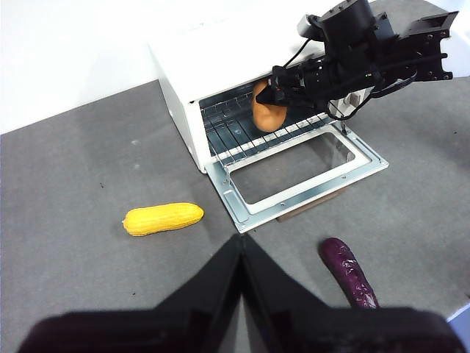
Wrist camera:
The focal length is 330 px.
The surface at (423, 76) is 0.245 metres above the tabletop.
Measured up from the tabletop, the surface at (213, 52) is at 0.205 metres.
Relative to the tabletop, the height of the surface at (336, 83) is 0.216 metres.
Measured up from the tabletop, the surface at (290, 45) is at 0.206 metres.
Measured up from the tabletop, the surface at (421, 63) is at 0.262 metres.
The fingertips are 0.399 metres off the tabletop.
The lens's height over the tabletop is 0.514 metres.
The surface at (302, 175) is 0.000 metres above the tabletop.
